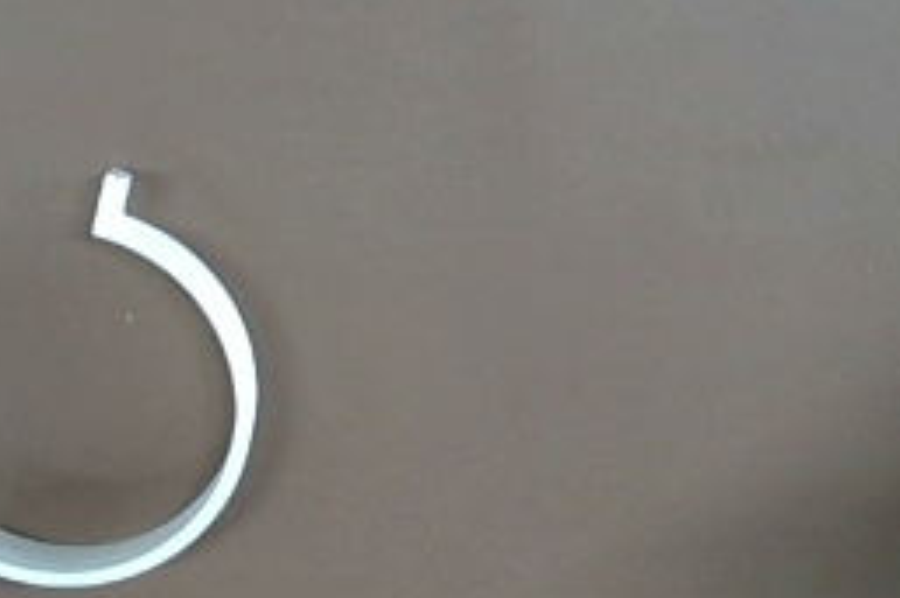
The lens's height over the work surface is 0.559 meters.
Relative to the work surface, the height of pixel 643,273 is 0.000 meters.
